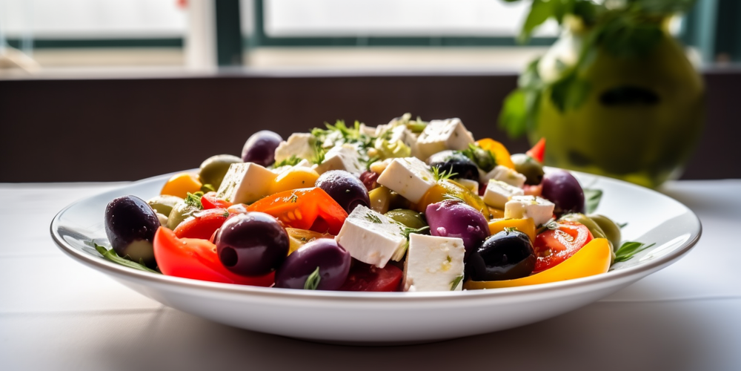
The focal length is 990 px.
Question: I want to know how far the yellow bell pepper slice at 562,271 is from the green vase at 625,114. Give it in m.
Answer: 0.359 m or so.

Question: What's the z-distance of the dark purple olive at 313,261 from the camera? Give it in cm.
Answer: Estimated at 37.1 cm.

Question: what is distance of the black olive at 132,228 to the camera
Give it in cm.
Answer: 42.5 cm from the camera.

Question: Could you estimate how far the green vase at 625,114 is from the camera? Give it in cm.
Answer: 73.2 cm or so.

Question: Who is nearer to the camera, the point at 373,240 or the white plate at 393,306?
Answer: It's the white plate at 393,306.

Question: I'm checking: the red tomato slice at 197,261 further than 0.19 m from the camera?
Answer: yes

